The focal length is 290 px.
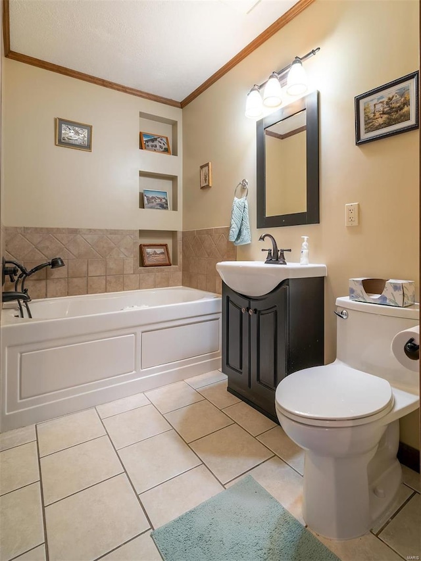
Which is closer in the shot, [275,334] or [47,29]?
[275,334]

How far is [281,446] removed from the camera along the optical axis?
1510mm

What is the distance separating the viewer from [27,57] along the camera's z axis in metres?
2.37

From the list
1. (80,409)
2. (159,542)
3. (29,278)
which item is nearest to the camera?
(159,542)

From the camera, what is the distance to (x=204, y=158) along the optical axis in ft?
9.36

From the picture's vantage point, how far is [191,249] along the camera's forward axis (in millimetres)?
3111

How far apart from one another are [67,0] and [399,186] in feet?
7.60

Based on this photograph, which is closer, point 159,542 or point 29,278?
point 159,542

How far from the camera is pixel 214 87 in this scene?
8.78 ft

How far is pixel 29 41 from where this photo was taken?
2.20m

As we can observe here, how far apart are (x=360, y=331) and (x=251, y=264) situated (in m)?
0.70

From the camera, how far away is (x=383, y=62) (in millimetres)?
1448

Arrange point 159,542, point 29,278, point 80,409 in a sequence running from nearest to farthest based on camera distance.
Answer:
point 159,542, point 80,409, point 29,278

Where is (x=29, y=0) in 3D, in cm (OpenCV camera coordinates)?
(-115, -179, 185)

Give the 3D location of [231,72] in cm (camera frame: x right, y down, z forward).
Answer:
(18, -177, 247)

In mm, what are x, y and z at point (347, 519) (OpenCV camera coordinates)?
(497, 867, 1050)

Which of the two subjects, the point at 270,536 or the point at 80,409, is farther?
the point at 80,409

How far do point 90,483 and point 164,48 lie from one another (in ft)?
9.46

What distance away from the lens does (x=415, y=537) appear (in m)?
1.02

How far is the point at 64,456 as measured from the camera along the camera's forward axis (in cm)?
145

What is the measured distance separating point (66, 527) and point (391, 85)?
2.37 m

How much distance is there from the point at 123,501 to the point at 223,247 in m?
1.94

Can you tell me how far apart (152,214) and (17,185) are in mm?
1198
